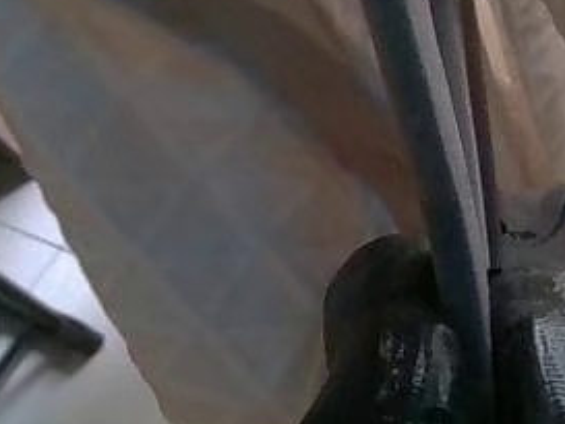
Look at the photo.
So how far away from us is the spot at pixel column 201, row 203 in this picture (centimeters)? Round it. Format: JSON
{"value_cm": 12}
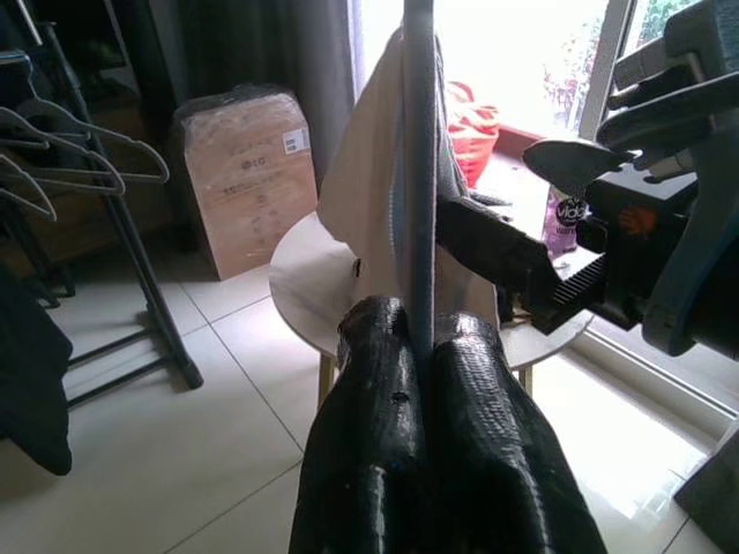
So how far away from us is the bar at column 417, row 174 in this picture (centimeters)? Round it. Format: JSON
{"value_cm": 8}
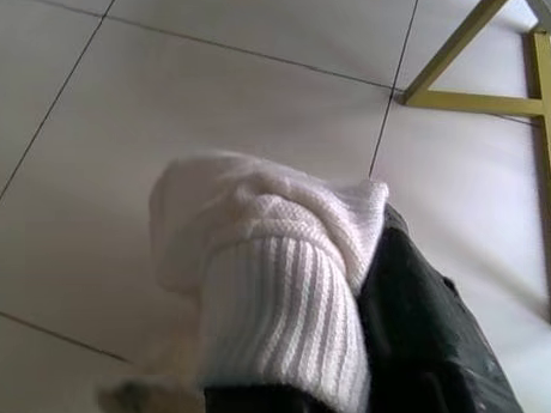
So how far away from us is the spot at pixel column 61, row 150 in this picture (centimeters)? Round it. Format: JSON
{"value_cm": 81}
